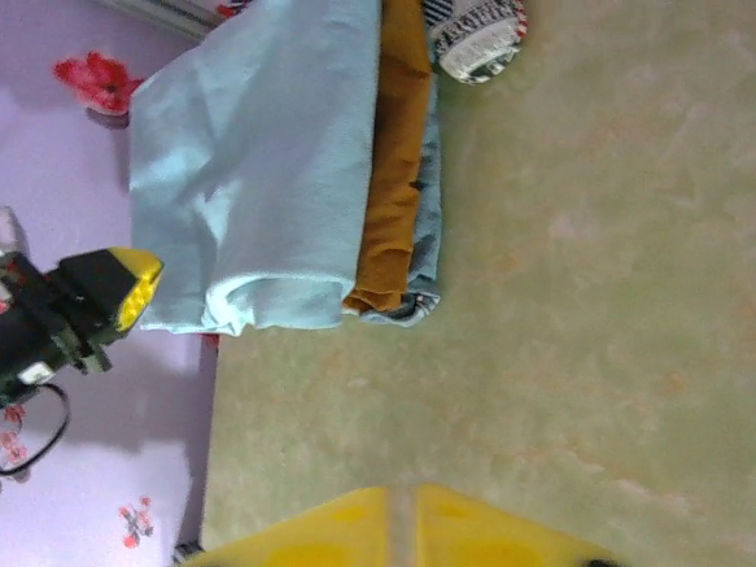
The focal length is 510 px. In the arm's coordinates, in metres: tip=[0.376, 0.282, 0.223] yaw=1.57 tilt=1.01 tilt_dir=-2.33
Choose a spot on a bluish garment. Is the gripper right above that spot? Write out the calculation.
Bluish garment: pixel (423, 266)
Where the gripper would land: (743, 442)
Offset right in the image ≈ -0.169 m
Offset up in the image ≈ 0.115 m
Image right, in the arm's axes = (cos(yaw), sin(yaw)) = (cos(1.57), sin(1.57)) = (0.001, 1.000)
Image up, in the arm's axes = (-sin(yaw), cos(yaw)) = (-1.000, 0.001)
Move = offset right × image right + offset up × image up = -0.169 × (0.001, 1.000) + 0.115 × (-1.000, 0.001) = (-0.115, -0.169) m
Goal = tip + move = (0.376, 0.282) + (-0.115, -0.169) = (0.261, 0.113) m
Length of the move = √((-0.115)² + (-0.169)²) = 0.204 m
Lined up (within 0.02 m)? 0.204 ≥ 0.02, so no
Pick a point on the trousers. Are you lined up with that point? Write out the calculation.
Trousers: pixel (265, 143)
Where the gripper would land: (743, 442)
Offset right in the image ≈ -0.234 m
Offset up in the image ≈ 0.207 m
Image right, in the arm's axes = (cos(yaw), sin(yaw)) = (cos(1.57), sin(1.57)) = (0.001, 1.000)
Image up, in the arm's axes = (-sin(yaw), cos(yaw)) = (-1.000, 0.001)
Move = offset right × image right + offset up × image up = -0.234 × (0.001, 1.000) + 0.207 × (-1.000, 0.001) = (-0.207, -0.234) m
Goal = tip + move = (0.376, 0.282) + (-0.207, -0.234) = (0.169, 0.048) m
Length of the move = √((-0.207)² + (-0.234)²) = 0.312 m
Lined up (within 0.02 m)? 0.312 ≥ 0.02, so no
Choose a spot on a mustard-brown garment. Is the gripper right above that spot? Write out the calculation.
Mustard-brown garment: pixel (397, 195)
Where the gripper would land: (743, 442)
Offset right in the image ≈ -0.157 m
Offset up in the image ≈ 0.155 m
Image right, in the arm's axes = (cos(yaw), sin(yaw)) = (cos(1.57), sin(1.57)) = (0.001, 1.000)
Image up, in the arm's axes = (-sin(yaw), cos(yaw)) = (-1.000, 0.001)
Move = offset right × image right + offset up × image up = -0.157 × (0.001, 1.000) + 0.155 × (-1.000, 0.001) = (-0.155, -0.157) m
Goal = tip + move = (0.376, 0.282) + (-0.155, -0.157) = (0.221, 0.125) m
Length of the move = √((-0.155)² + (-0.157)²) = 0.221 m
Lined up (within 0.02 m)? 0.221 ≥ 0.02, so no
